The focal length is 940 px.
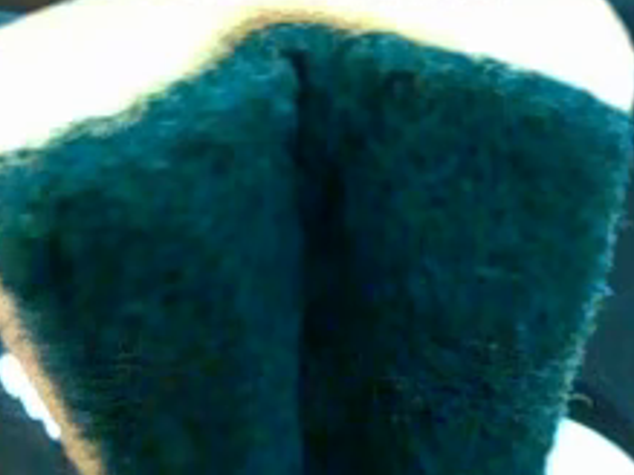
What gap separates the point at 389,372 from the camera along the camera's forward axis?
0.070 meters

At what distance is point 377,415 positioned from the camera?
0.072m

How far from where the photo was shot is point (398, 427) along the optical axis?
72 millimetres

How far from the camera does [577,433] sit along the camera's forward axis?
35.2 centimetres

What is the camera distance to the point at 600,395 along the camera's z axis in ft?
1.171

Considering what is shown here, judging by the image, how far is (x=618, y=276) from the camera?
0.345 metres
